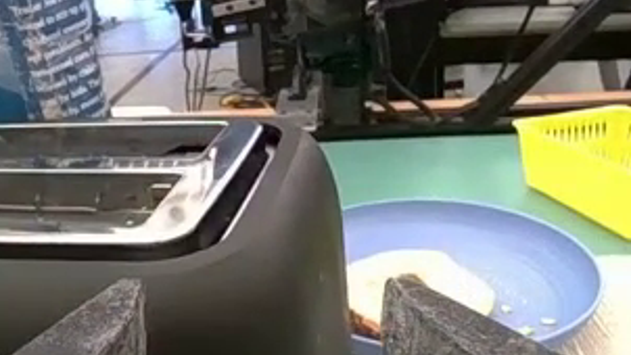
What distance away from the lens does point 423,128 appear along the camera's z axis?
76.5 cm

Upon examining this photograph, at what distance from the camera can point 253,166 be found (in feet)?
0.637

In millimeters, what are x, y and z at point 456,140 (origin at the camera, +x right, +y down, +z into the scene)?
(144, -38, 742)

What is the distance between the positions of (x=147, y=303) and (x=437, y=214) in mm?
405

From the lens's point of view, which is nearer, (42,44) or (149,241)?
(149,241)

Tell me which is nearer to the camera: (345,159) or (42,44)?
(42,44)

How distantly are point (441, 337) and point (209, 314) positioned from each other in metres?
0.062

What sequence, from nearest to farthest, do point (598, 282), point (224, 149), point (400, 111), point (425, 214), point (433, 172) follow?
point (224, 149), point (598, 282), point (425, 214), point (433, 172), point (400, 111)

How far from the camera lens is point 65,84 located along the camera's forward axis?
0.873 ft

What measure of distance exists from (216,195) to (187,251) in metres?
0.023

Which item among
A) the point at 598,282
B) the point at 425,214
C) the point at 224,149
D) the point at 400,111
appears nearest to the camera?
the point at 224,149

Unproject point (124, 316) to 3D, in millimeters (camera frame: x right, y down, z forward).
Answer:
(-25, 18, 85)

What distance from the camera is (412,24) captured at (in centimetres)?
108.5

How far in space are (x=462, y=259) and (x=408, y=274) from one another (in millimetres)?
58

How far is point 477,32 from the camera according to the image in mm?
1078

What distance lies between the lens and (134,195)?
180 millimetres

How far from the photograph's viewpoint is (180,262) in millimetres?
143

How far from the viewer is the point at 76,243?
146mm

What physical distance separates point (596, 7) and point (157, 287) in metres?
0.692

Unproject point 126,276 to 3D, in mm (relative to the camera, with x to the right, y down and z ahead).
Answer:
(-40, 21, 139)

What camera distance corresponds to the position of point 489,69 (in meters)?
1.096

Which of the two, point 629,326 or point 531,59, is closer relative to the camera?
point 629,326

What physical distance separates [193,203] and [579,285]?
0.328 m
